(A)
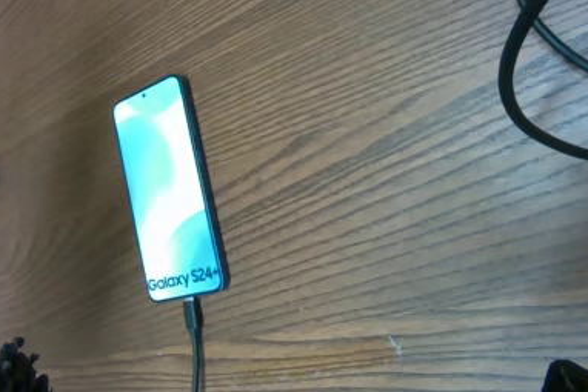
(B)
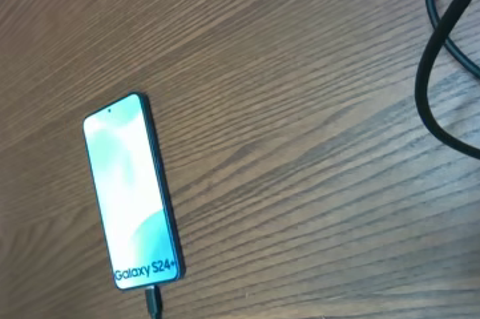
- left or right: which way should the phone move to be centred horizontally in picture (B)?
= right
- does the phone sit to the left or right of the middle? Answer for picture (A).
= left
